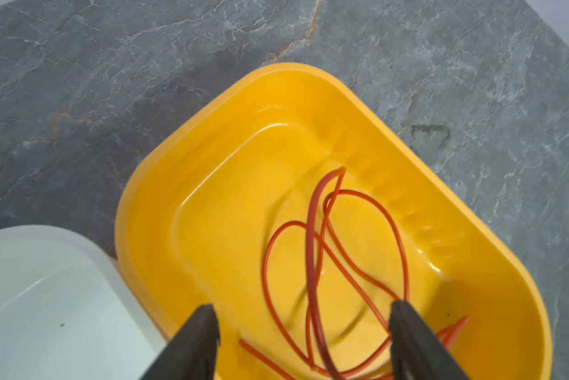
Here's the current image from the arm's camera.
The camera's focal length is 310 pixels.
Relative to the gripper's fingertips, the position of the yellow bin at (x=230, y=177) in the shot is higher.
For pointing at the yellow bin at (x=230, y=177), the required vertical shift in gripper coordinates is down.
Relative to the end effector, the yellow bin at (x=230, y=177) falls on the left.
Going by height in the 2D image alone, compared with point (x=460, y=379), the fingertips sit higher.
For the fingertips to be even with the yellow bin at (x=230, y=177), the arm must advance 13.8 cm.
